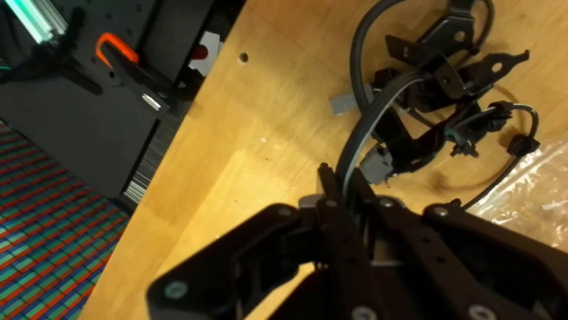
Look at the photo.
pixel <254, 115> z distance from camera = 34.1 centimeters
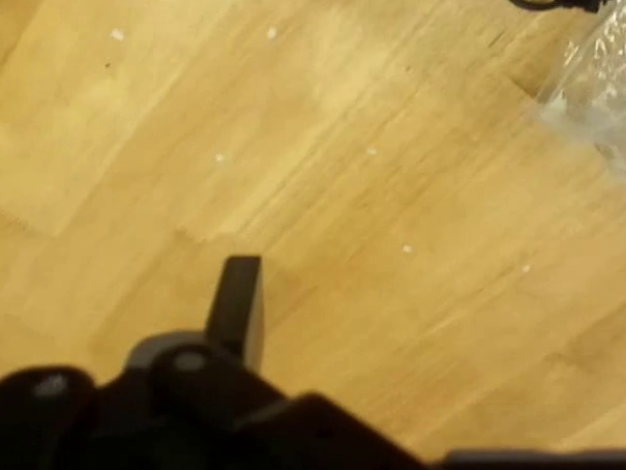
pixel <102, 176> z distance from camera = 46.3 centimeters
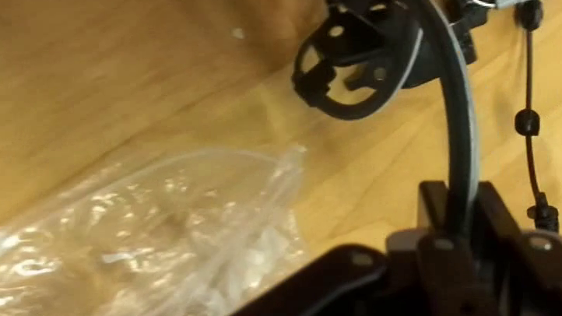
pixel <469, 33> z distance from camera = 36.2 centimeters
